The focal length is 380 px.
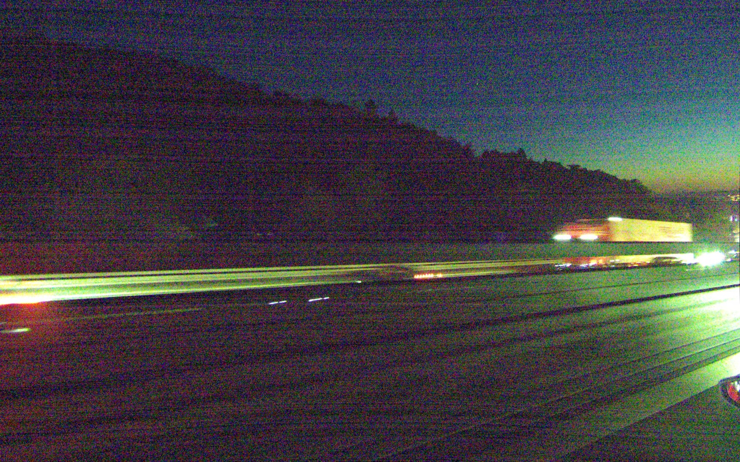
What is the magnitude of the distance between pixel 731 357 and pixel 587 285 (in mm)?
2440

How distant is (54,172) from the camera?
6330 cm

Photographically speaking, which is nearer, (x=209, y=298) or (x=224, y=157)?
(x=209, y=298)

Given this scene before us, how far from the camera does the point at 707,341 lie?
558 cm

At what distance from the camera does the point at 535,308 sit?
3.70m

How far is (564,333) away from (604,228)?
86.4ft

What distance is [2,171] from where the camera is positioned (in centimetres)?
6702

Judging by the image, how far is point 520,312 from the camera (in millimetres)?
3604

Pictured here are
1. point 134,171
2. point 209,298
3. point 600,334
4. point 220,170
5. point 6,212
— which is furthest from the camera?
point 220,170

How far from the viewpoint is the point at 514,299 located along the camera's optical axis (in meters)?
3.51

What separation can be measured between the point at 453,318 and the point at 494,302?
499 millimetres

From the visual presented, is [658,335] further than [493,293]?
Yes

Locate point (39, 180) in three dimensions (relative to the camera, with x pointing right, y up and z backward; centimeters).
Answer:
(-5699, 881, -6481)

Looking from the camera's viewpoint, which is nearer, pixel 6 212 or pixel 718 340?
pixel 718 340

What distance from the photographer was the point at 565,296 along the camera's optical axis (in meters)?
3.96

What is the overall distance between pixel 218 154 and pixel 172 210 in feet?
136

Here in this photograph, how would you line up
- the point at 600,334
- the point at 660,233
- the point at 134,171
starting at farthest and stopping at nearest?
the point at 134,171
the point at 660,233
the point at 600,334

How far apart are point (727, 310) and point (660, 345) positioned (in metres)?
3.90

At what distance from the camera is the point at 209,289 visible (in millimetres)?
2403

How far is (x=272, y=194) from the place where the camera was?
79.1m

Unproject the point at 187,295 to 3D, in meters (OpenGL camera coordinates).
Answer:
(-1.07, -0.34, -2.19)

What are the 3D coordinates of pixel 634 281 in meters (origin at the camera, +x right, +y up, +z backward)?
(3.23, -0.56, -4.68)

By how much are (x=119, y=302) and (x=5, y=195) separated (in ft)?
242
